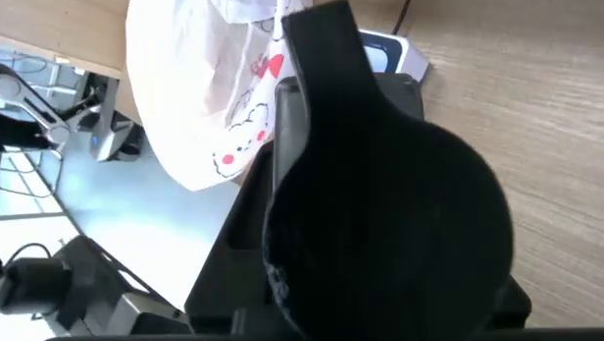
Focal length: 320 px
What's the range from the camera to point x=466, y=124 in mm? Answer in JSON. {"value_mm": 297}
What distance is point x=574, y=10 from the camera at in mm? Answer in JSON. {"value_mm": 256}
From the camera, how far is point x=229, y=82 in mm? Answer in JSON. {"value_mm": 495}
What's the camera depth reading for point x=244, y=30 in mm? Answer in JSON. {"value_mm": 483}
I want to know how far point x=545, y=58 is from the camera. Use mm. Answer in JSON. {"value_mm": 265}
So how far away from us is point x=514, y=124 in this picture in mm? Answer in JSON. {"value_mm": 275}
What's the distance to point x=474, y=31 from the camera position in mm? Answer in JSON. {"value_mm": 298}
